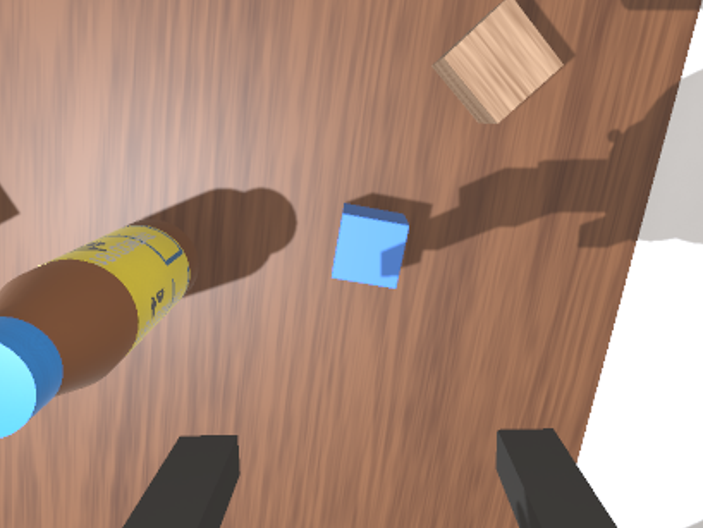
nearest pick (the block at pixel 370,246, the bottle at pixel 62,327) - the bottle
depth reading for the cube at pixel 497,62 - 0.21 m
depth reading for the point at 38,391 - 0.15 m
